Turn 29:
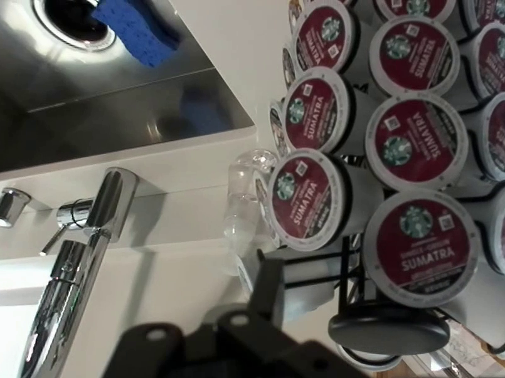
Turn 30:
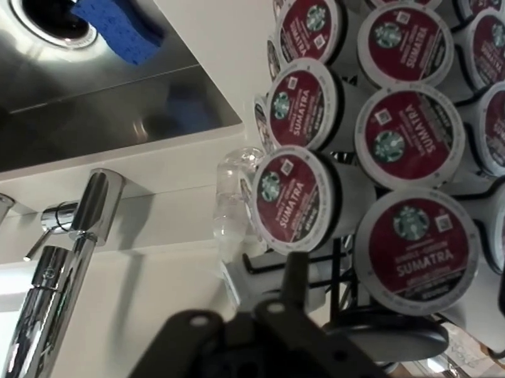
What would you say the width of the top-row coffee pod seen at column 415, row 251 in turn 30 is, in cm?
4.9 centimetres
